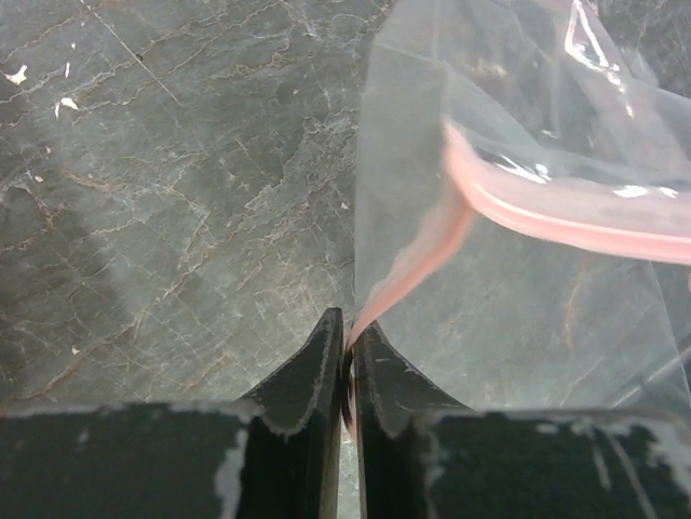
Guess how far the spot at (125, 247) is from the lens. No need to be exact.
About 25 centimetres.
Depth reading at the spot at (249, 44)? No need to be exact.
28 centimetres, roughly.
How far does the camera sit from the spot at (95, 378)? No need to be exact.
Its depth is about 25 centimetres.
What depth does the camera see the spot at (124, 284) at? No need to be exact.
About 25 centimetres from the camera.
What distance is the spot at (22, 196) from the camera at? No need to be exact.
About 24 centimetres from the camera.
